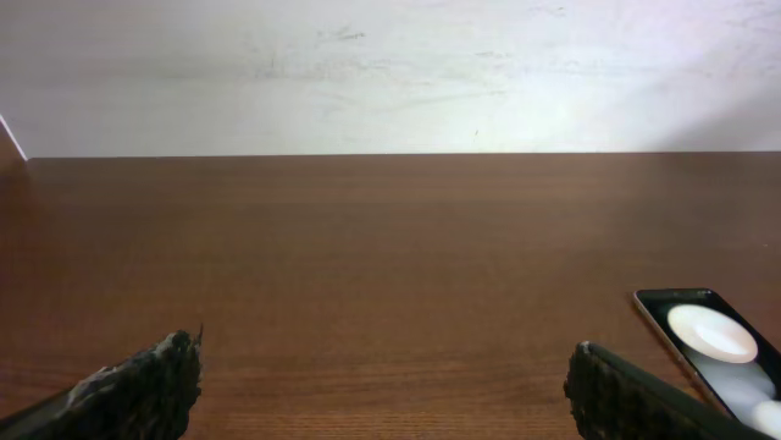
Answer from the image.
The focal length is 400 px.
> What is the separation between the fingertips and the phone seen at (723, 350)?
Approximately 322 millimetres.
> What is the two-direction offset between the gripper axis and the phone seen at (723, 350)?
Right by 247 millimetres, down by 142 millimetres.
